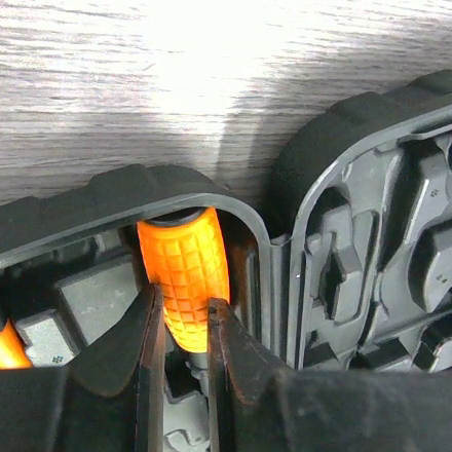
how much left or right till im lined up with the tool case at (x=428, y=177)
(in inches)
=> About 3.7 inches to the right, I think.
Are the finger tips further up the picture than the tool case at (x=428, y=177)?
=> No.
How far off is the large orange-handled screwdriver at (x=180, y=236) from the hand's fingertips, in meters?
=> Estimated at 0.030 meters.
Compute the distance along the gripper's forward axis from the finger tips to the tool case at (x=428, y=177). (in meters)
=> 0.048 meters forward.
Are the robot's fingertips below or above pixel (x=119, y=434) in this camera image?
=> The robot's fingertips appear above pixel (x=119, y=434) in the camera image.
